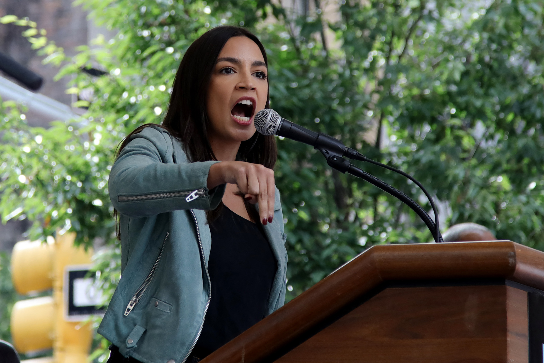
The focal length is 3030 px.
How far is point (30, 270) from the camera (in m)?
15.351
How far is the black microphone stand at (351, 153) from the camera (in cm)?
474.5
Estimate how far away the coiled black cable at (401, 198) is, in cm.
475.6
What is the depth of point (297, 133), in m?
4.744
